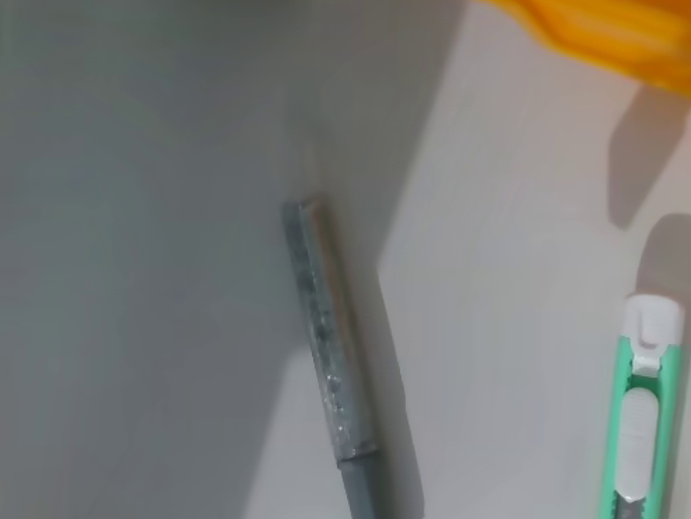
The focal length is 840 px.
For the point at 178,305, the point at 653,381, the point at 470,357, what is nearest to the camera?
the point at 653,381

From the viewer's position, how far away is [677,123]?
0.225 meters

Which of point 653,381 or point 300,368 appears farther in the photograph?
point 300,368

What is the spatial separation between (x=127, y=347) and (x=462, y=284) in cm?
12.0

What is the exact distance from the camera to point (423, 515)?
0.249 metres

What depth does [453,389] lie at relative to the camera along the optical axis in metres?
0.247

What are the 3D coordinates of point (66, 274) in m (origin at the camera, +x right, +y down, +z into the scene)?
(-0.099, 0.005, 0.305)

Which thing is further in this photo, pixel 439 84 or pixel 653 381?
pixel 439 84

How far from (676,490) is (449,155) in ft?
0.361

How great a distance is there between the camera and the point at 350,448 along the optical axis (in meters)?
0.246

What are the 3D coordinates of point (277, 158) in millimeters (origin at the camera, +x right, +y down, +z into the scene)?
(-22, -33, 273)

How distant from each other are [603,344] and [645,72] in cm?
7.4

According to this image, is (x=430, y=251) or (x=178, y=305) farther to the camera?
(x=178, y=305)

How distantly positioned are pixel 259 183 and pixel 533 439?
0.116 meters

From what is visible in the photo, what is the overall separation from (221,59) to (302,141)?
43mm

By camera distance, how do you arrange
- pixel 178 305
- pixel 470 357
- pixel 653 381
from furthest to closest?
1. pixel 178 305
2. pixel 470 357
3. pixel 653 381

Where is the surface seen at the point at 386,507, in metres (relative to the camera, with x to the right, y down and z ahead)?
(0.012, 0.072, 0.247)

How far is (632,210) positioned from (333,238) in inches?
3.48

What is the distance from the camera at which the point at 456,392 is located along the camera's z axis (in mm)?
246

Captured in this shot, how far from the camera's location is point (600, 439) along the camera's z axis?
230mm

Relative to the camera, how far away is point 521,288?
0.240m

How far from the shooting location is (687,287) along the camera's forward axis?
22.3 cm

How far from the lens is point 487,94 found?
24.6 centimetres
